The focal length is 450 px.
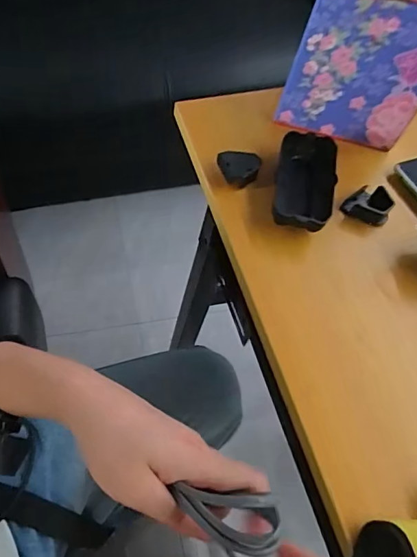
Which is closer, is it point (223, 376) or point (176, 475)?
point (176, 475)

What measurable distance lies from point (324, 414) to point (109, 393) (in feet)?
0.58

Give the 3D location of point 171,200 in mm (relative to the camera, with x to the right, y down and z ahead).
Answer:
(-125, -222, 1312)

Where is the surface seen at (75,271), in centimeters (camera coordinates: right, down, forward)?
(-38.6, -1.8, 121.1)

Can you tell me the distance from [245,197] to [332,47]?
15.1 centimetres

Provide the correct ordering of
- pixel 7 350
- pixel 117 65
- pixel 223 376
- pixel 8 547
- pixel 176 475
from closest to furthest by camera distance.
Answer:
pixel 176 475 → pixel 7 350 → pixel 8 547 → pixel 223 376 → pixel 117 65

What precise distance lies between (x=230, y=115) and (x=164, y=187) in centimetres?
78.6

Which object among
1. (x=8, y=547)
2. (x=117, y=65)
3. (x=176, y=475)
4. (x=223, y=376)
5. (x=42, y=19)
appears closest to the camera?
(x=176, y=475)

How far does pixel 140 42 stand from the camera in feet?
4.15

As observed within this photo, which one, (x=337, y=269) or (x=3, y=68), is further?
(x=3, y=68)

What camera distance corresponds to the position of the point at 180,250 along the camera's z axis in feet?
4.17

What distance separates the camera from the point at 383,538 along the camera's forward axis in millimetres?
315

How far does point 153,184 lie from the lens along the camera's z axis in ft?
4.16

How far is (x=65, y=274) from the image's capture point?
1.20m

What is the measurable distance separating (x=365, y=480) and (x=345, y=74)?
35.9 cm

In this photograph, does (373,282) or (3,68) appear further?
(3,68)

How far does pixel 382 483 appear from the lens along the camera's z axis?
0.35 meters

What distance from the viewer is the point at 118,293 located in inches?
47.71

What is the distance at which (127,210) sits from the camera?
1277 mm

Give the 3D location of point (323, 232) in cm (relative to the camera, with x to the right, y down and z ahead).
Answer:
(9.7, -4.2, 45.6)

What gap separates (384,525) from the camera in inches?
12.49

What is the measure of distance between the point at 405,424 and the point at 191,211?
3.236 ft

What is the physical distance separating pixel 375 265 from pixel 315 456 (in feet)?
0.62
